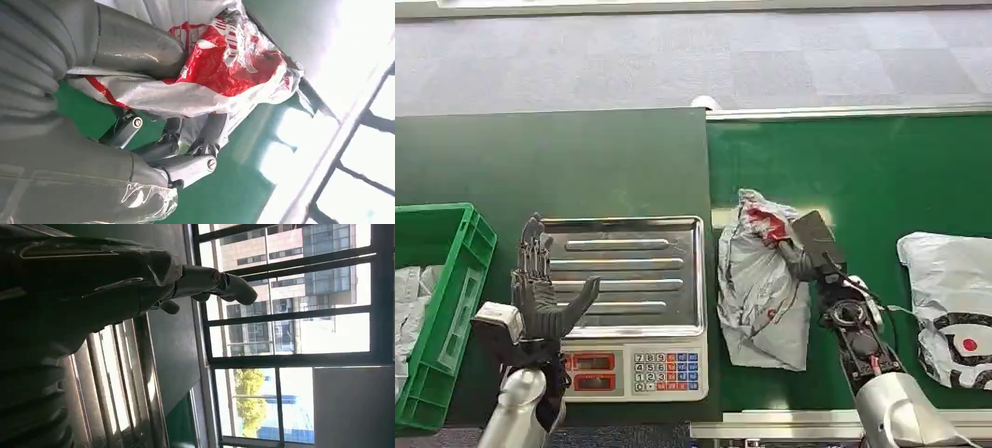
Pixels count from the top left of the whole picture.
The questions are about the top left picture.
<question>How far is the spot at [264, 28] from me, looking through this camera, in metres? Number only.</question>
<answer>0.268</answer>
